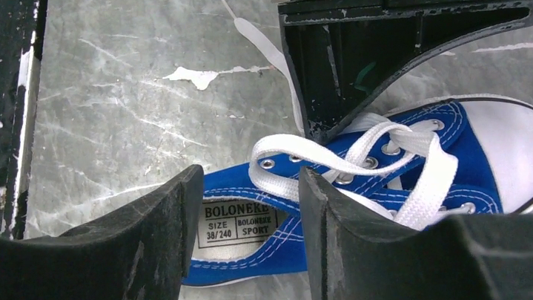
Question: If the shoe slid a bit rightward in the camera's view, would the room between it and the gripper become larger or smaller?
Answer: larger

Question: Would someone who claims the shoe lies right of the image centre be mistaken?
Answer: no

